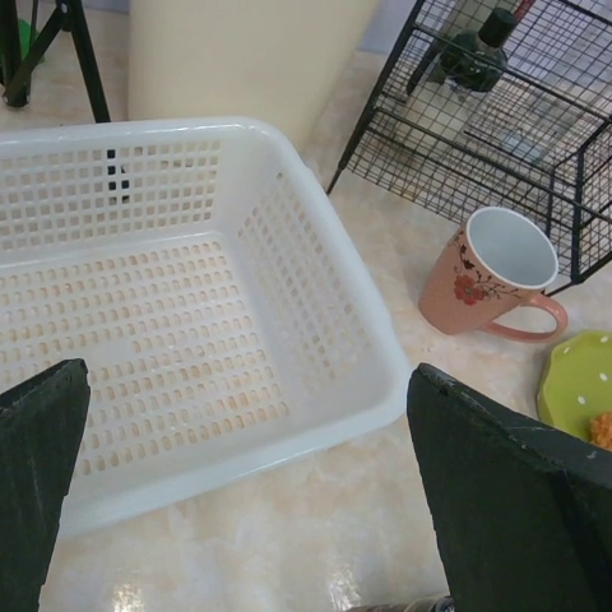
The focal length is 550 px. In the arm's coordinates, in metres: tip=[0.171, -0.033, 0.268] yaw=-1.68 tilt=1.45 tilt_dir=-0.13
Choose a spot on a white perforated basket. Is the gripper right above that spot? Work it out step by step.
White perforated basket: at (133, 247)
Where the gripper would land: (156, 546)
Gap right in the image ≈ -0.041 m
Gap up in the image ≈ 0.233 m
Image right, in the arm's axes = (cos(yaw), sin(yaw)) = (cos(-1.68), sin(-1.68)) = (-0.109, -0.994)
Image up, in the arm's axes = (-sin(yaw), cos(yaw)) = (0.994, -0.109)
Move = gap right × image right + gap up × image up = -0.041 × (-0.109, -0.994) + 0.233 × (0.994, -0.109) = (0.236, 0.015) m
Target = tip + move = (0.171, -0.033) + (0.236, 0.015) = (0.407, -0.018) m
Length of the move = √(0.236² + 0.015²) = 0.236 m
Lined up (within 0.02 m)? 0.236 ≥ 0.02, so no
